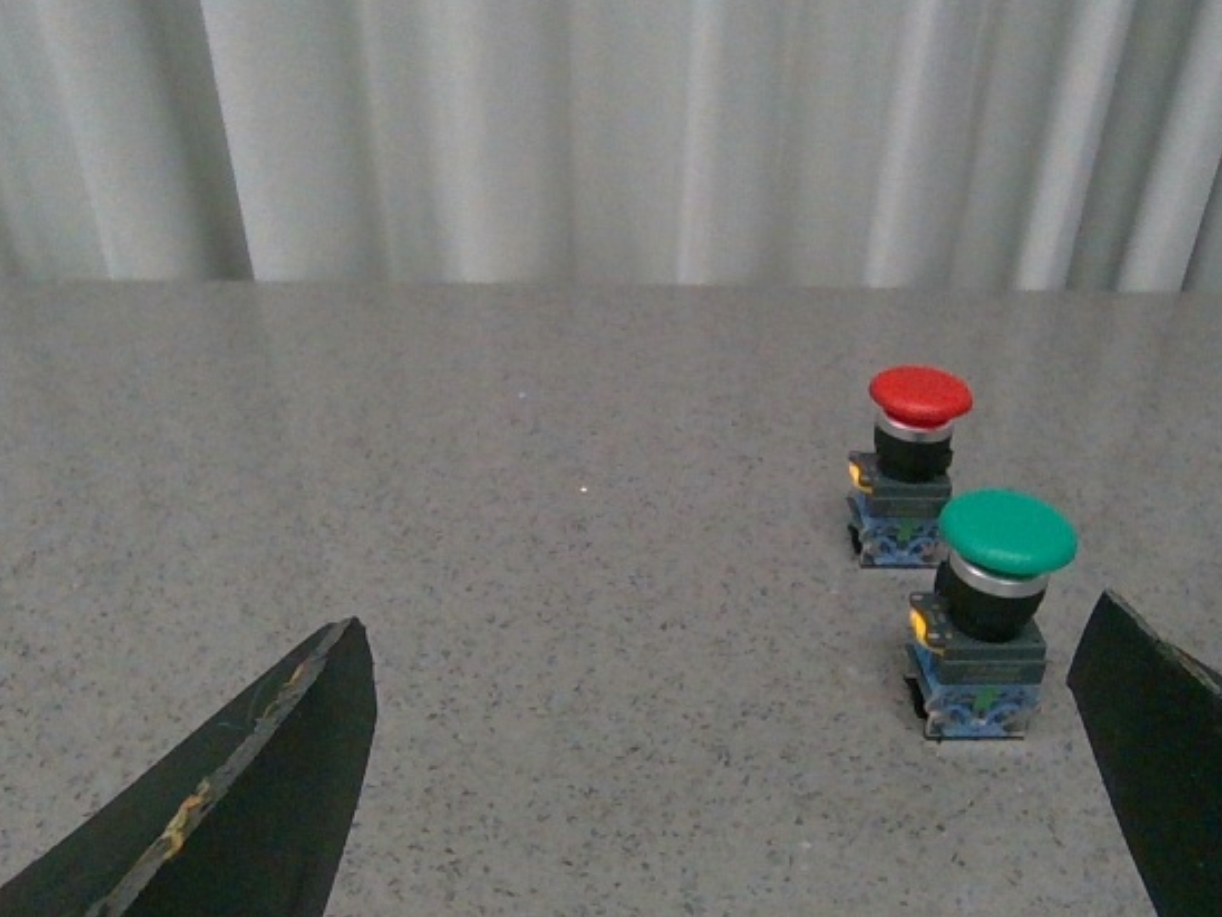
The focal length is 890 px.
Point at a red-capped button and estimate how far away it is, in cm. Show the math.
Location: (919, 396)
Edge pixels: (870, 397), (971, 397)
Size in the image = 971 - 870 = 101 px
Actual size ~ 3.7 cm
Distance = focal length * actual size / size in the image = 890 * 3.7 / 101 = 32.6 cm
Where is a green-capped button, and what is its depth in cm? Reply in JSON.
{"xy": [1009, 534], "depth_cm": 25.8}
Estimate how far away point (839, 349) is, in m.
0.575
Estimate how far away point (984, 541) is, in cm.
25.6
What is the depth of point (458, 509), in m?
0.408
